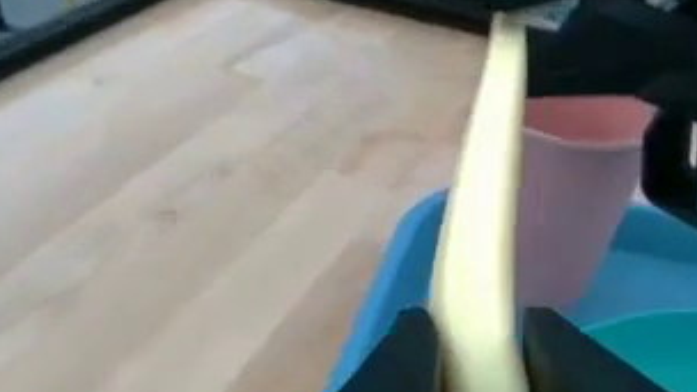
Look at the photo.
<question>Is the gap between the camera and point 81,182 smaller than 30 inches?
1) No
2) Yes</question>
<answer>2) Yes</answer>
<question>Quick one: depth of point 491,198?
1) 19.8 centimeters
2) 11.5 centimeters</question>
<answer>2) 11.5 centimeters</answer>
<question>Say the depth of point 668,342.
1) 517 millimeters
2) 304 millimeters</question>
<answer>2) 304 millimeters</answer>
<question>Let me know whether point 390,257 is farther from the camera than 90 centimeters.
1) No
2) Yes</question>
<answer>1) No</answer>
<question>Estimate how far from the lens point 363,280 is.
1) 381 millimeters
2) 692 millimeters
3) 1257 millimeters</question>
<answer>1) 381 millimeters</answer>
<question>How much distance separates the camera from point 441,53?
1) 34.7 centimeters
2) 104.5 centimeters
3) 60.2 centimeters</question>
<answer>3) 60.2 centimeters</answer>
